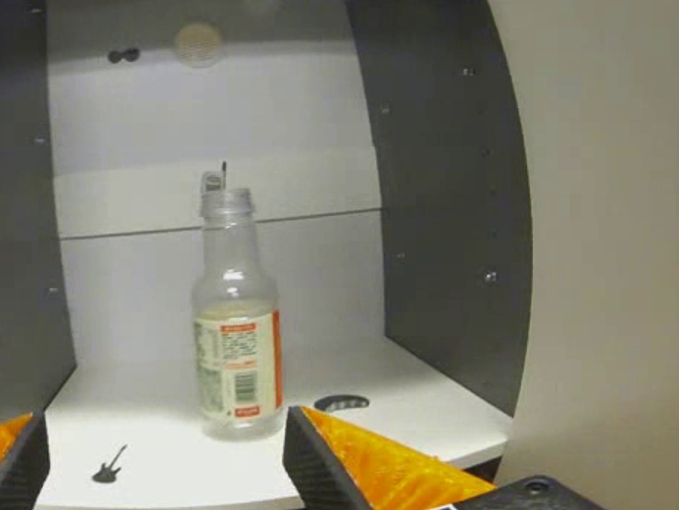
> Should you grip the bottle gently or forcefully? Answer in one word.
Gently
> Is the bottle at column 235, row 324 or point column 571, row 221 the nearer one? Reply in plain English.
Point column 571, row 221 is the nearer one.
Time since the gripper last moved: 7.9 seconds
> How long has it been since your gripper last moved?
It has been 7.9 seconds since my gripper last moved.
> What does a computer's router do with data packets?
Forwards them between networks
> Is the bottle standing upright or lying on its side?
The bottle is standing upright.
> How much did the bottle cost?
Can't tell from the photo
